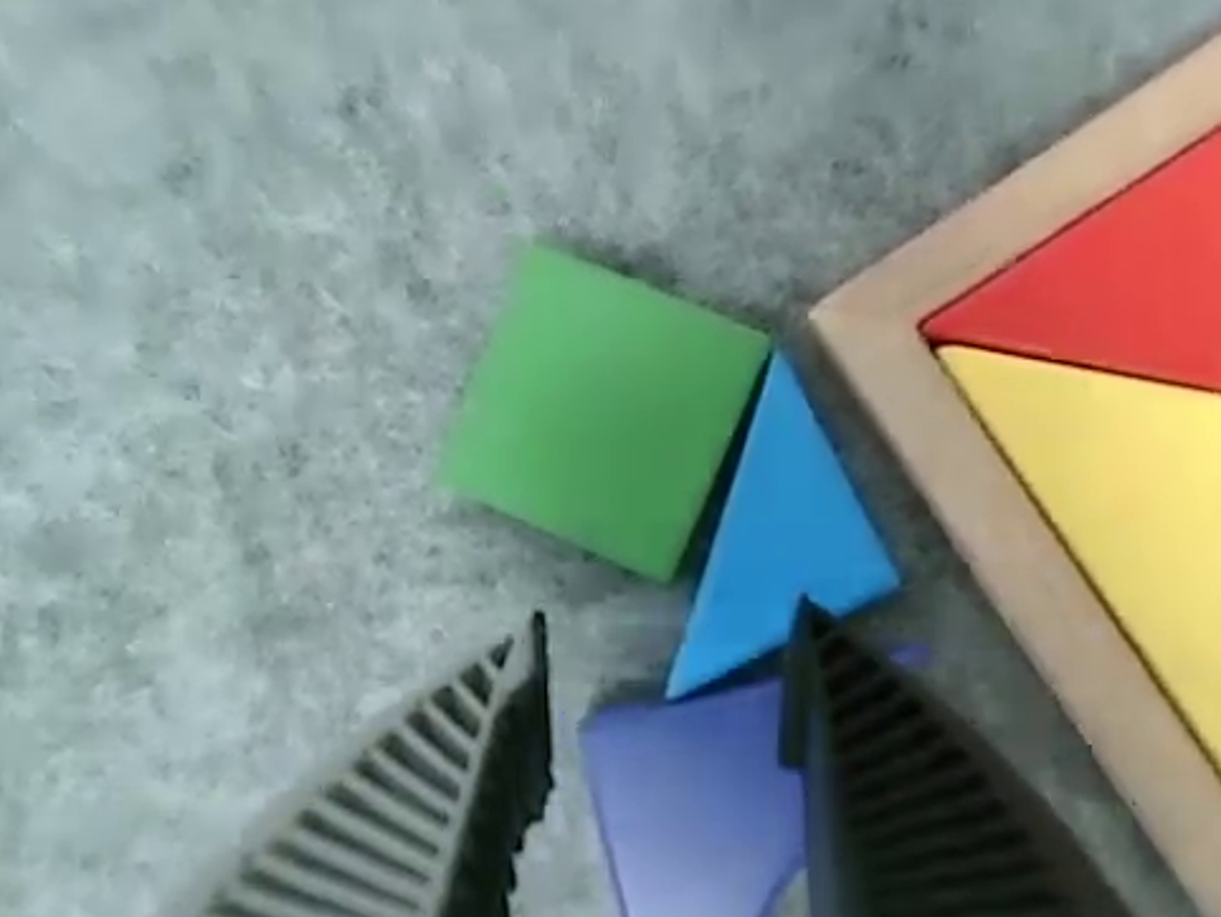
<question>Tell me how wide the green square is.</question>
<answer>35 mm</answer>
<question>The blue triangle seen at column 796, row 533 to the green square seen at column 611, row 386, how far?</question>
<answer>31 mm</answer>
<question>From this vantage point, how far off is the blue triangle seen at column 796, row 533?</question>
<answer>150 mm</answer>
